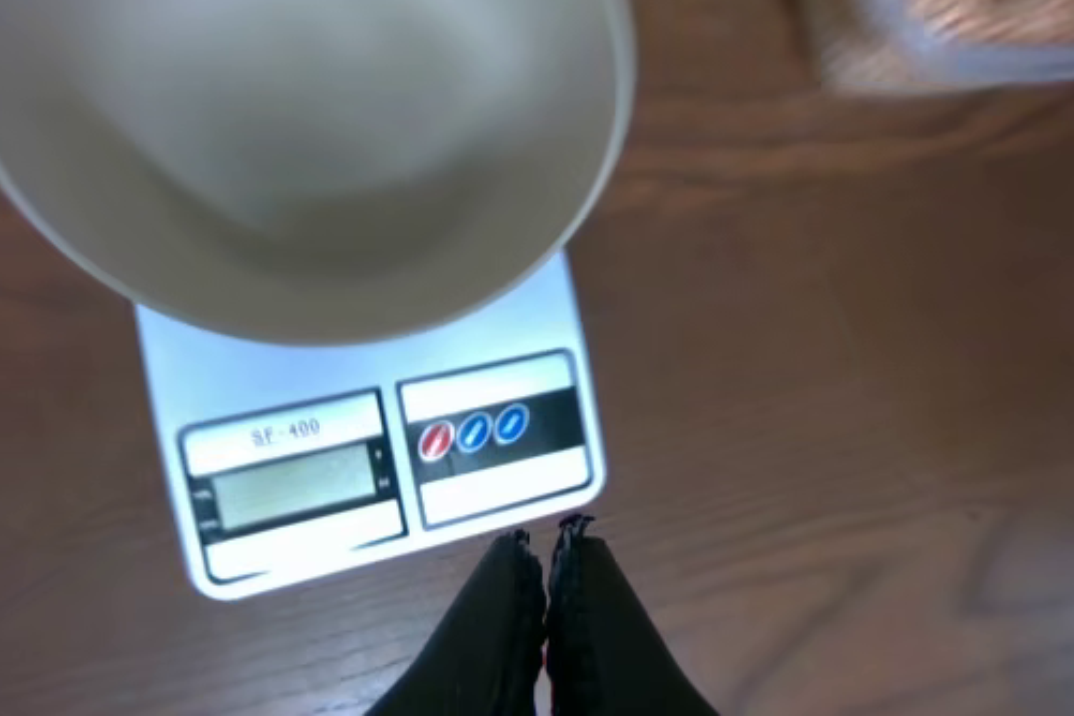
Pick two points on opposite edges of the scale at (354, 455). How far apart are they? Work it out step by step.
Real size ≈ 15.0 cm
Opposite edges: (164, 457), (591, 385)
Size in the image = √((591 - 164)² + (457 - 385)²) = 433 px
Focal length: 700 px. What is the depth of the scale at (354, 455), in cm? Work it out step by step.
Distance from the camera = focal length · real size / size in the image = 700 · 15.0 / 433 = 24.2 cm
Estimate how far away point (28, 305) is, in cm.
24.0
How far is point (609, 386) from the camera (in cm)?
29.2
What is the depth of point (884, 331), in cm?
33.2
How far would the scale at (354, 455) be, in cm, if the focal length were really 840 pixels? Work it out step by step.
Distance from the camera = focal length · real size / size in the image = 840 · 15.0 / 433 = 29.1 cm
